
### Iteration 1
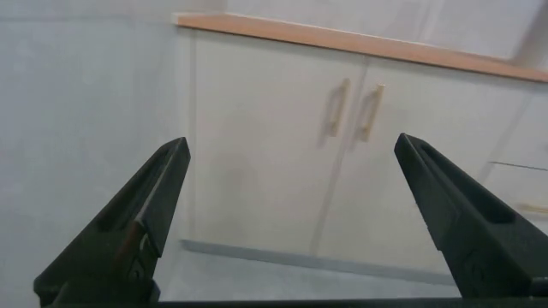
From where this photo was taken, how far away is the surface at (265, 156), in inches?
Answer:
~30.7 inches
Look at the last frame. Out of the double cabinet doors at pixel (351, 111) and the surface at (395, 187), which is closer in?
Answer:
the double cabinet doors at pixel (351, 111)
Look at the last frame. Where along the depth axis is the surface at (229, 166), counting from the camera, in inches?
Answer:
~31.3 inches

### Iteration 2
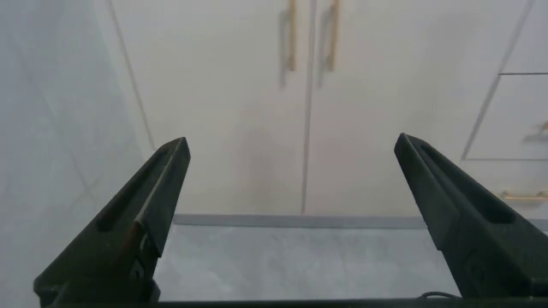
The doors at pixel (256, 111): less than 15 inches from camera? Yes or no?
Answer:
no
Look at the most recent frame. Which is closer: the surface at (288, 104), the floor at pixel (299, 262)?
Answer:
the surface at (288, 104)
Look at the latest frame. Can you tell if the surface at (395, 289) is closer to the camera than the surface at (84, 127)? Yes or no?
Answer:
no
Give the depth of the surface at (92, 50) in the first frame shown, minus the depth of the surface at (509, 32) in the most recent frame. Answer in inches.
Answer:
-6.7 inches
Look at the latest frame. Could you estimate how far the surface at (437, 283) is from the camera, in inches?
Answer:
~31.1 inches
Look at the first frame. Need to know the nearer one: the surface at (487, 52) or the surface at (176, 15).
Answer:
the surface at (176, 15)
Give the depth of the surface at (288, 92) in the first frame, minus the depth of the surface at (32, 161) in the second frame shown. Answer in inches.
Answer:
9.5 inches
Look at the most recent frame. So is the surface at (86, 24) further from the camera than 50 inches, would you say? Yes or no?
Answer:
no
